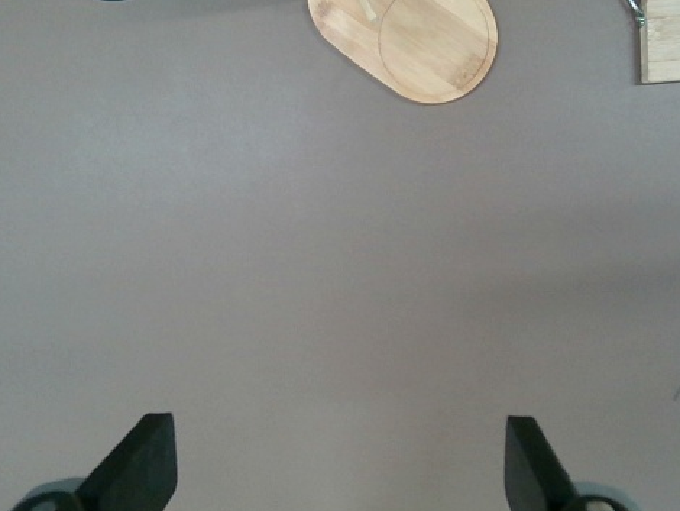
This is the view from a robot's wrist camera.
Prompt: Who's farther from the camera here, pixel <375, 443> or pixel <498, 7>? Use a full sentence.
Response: Seen from the camera, of pixel <375, 443> and pixel <498, 7> the further one is pixel <375, 443>.

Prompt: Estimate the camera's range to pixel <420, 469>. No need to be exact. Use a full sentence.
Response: Looking through the camera, pixel <420, 469> is about 68 cm away.

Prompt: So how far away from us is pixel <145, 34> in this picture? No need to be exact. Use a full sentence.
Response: The range from the camera to pixel <145, 34> is 64 cm.

